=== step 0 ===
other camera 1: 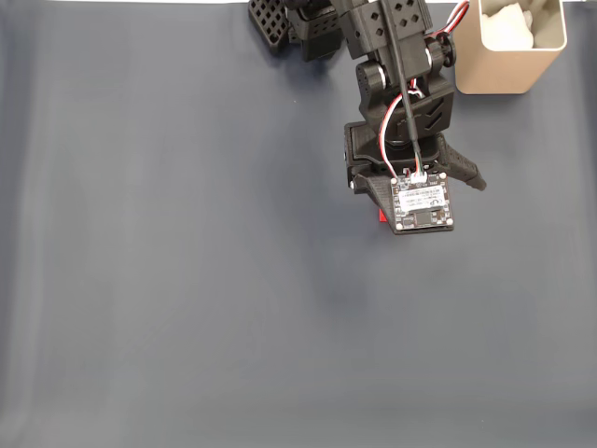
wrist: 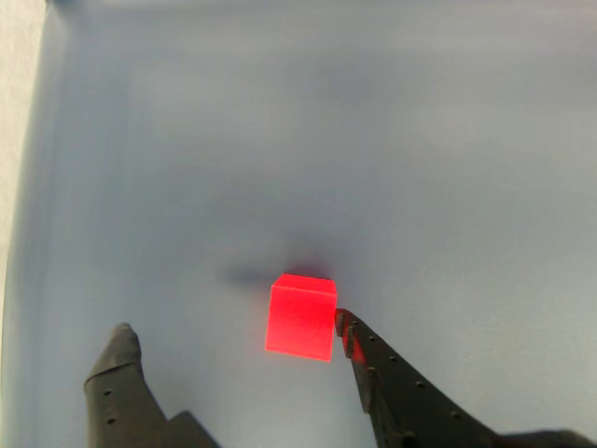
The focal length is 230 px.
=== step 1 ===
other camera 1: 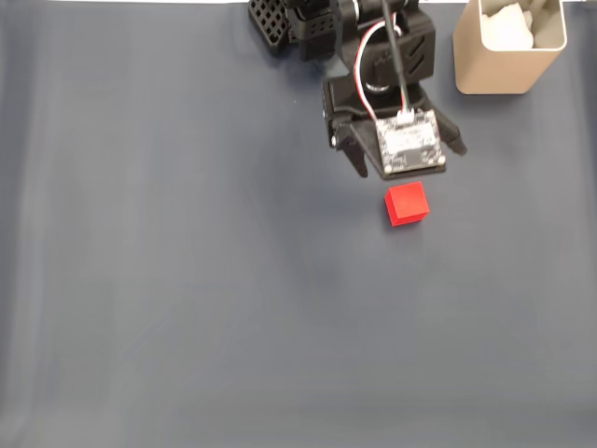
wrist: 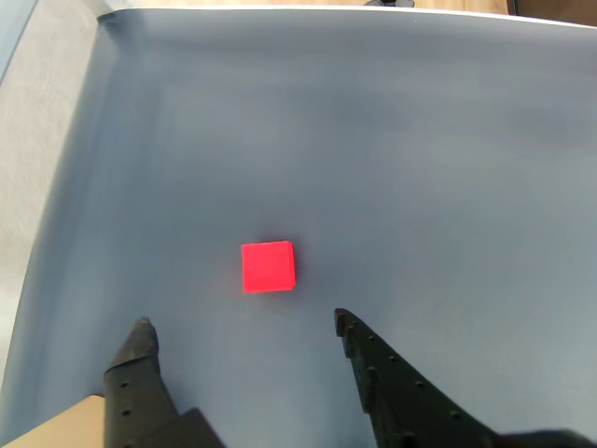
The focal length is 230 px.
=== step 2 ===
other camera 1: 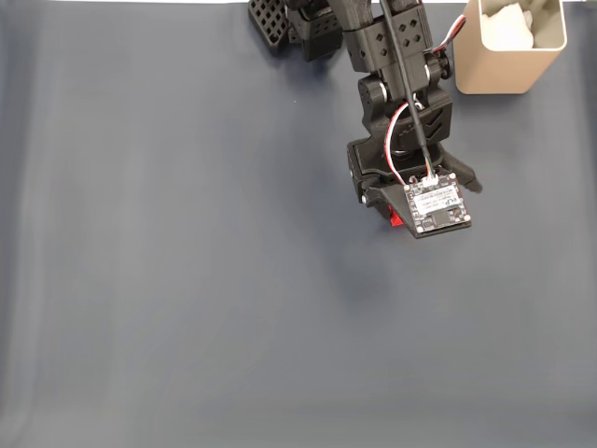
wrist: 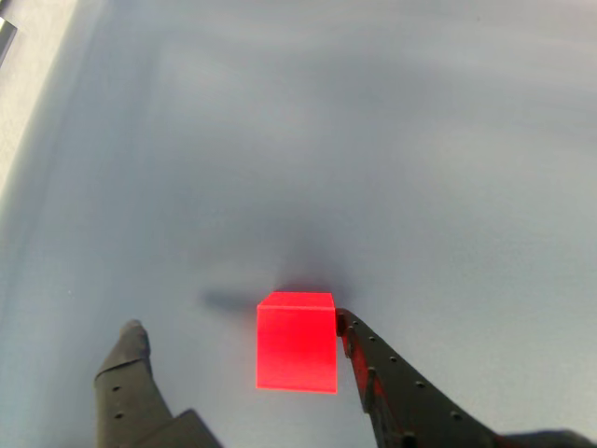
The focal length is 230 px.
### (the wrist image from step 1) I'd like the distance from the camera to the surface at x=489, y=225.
Seen from the camera, the surface at x=489, y=225 lies at a depth of 0.163 m.

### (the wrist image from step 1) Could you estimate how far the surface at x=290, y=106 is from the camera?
The camera is separated from the surface at x=290, y=106 by 0.180 m.

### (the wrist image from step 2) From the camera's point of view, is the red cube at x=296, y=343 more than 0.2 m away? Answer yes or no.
No

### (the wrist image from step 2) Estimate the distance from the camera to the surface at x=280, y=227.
Seen from the camera, the surface at x=280, y=227 lies at a depth of 0.138 m.

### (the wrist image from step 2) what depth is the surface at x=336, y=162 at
The photo places the surface at x=336, y=162 at a depth of 0.138 m.

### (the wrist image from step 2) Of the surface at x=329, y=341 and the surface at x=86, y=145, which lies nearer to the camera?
The nearer to the camera, of the surface at x=329, y=341 and the surface at x=86, y=145, is the surface at x=329, y=341.

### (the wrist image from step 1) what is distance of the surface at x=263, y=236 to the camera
The camera sees the surface at x=263, y=236 at a depth of 0.169 m.

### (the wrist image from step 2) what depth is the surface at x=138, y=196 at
The estimated depth of the surface at x=138, y=196 from the camera is 0.139 m.

